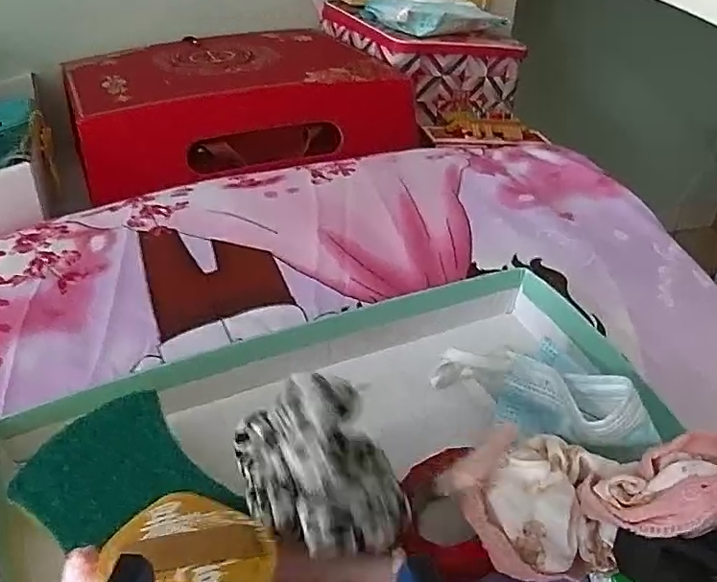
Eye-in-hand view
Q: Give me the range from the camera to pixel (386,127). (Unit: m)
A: 0.595 m.
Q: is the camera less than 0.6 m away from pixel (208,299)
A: Yep.
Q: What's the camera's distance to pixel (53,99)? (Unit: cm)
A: 64.7 cm.
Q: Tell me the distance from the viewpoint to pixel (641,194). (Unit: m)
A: 1.317 m.
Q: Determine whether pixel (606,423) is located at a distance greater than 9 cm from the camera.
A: Yep.
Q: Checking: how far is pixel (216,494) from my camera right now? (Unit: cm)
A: 18.9 cm.
